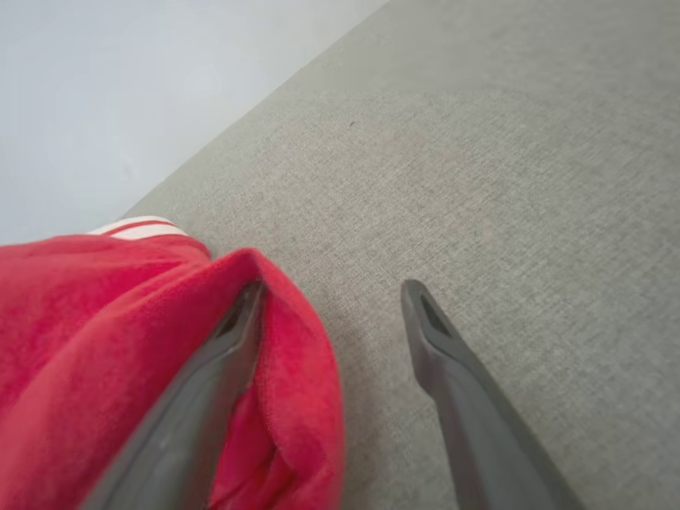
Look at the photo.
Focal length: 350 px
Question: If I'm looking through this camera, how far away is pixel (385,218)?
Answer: 13.7 cm

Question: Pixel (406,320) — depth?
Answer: 9.8 cm

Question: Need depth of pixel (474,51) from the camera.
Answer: 18.6 cm

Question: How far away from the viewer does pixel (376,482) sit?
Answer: 8.5 cm

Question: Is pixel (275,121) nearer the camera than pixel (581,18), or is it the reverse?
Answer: pixel (581,18)

